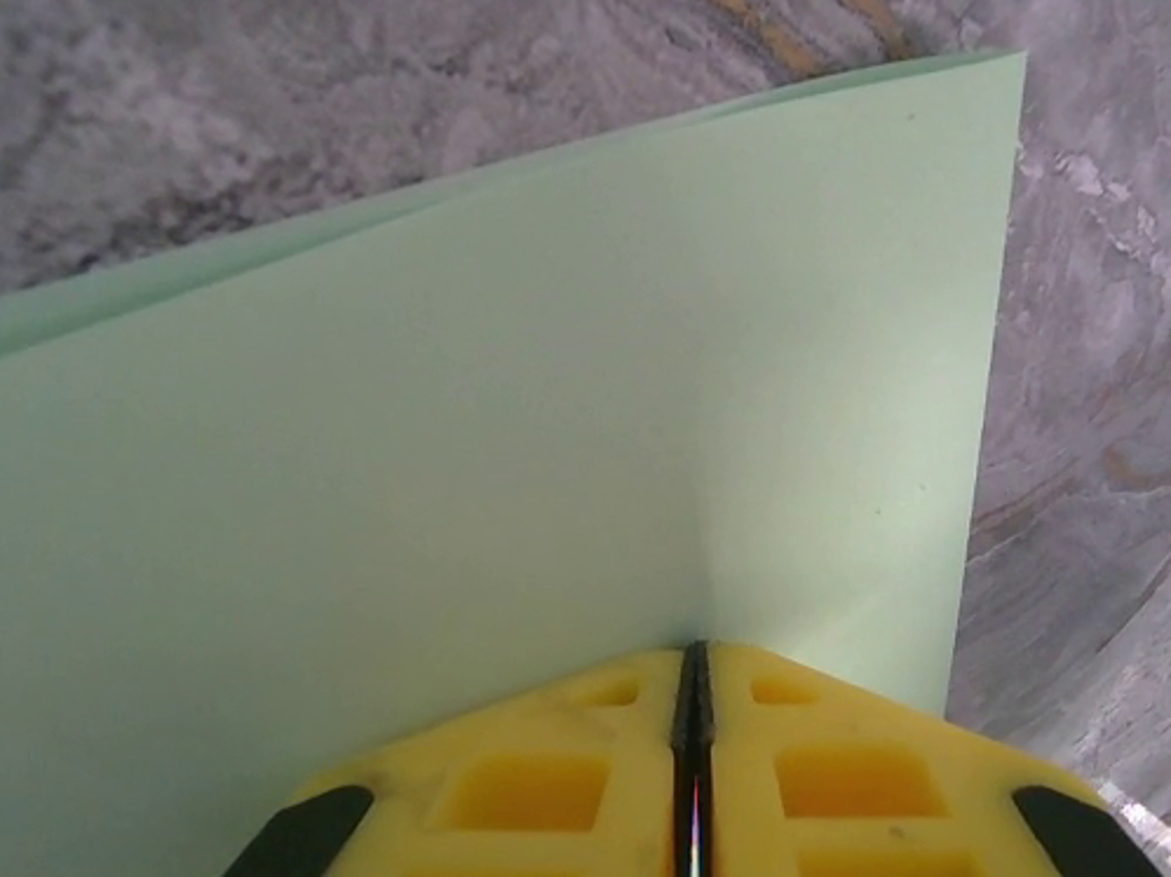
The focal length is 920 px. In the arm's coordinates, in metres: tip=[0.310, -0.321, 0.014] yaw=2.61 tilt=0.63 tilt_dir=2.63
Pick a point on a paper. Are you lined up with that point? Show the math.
Paper: at (632, 395)
Where the gripper would land if lowered straight down: (684, 687)
Error right in the image ≈ -0.007 m
Error up in the image ≈ 0.037 m
Image right, in the arm's axes = (cos(yaw), sin(yaw)) = (cos(2.61), sin(2.61)) = (-0.862, 0.507)
Image up, in the arm's axes = (-sin(yaw), cos(yaw)) = (-0.507, -0.862)
Move = error right × image right + error up × image up = -0.007 × (-0.862, 0.507) + 0.037 × (-0.507, -0.862) = (-0.013, -0.035) m
Target = tip + move = (0.310, -0.321) + (-0.013, -0.035) = (0.297, -0.356) m
Length of the move = √((-0.013)² + (-0.035)²) = 0.037 m
Lined up (within 0.02 m)? 0.037 ≥ 0.02, so no
